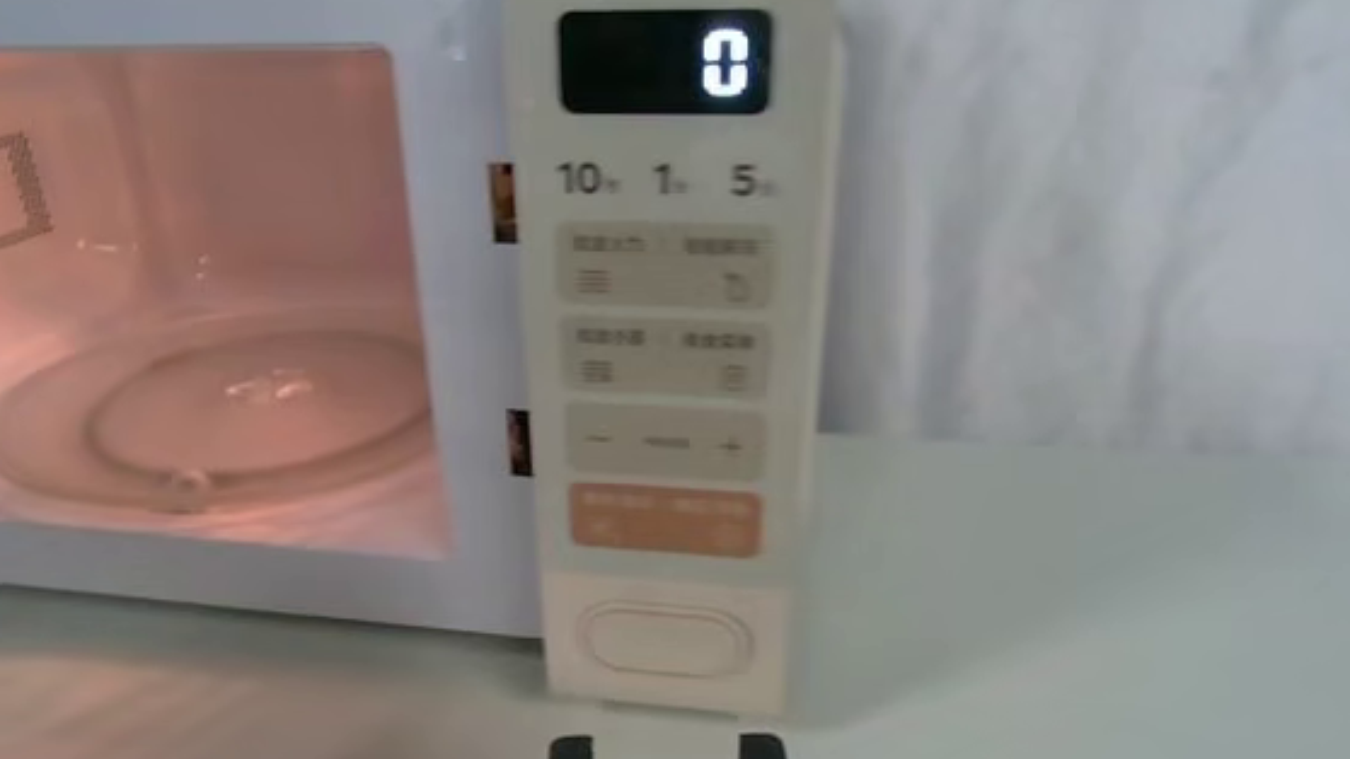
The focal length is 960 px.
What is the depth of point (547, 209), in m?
0.252
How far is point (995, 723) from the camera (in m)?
0.332
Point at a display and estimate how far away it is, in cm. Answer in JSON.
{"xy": [700, 64], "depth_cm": 23.0}
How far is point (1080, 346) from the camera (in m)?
0.572
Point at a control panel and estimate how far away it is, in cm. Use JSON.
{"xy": [664, 639], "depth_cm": 30.9}
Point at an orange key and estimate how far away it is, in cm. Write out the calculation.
Location: (664, 520)
Opposite edges: (570, 512), (761, 527)
Size in pixels = sqrt((761 - 570)**2 + (527 - 512)**2) = 192 px
Real size ~ 5.8 cm
Depth = focal length * real size / size in pixels = 960 * 5.8 / 192 = 29.0 cm
